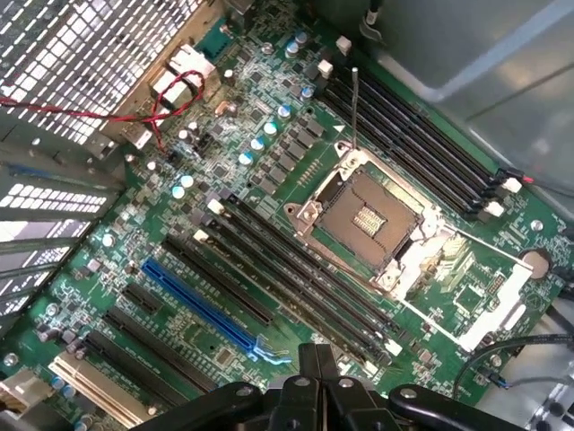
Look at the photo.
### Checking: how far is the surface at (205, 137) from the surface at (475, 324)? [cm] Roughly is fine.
20 cm.

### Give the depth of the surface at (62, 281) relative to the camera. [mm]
234 mm.

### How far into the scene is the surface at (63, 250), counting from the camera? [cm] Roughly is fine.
22 cm.

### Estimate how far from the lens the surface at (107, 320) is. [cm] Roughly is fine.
23 cm.

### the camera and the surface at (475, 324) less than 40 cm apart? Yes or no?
Yes.

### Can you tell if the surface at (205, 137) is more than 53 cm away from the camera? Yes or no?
No.

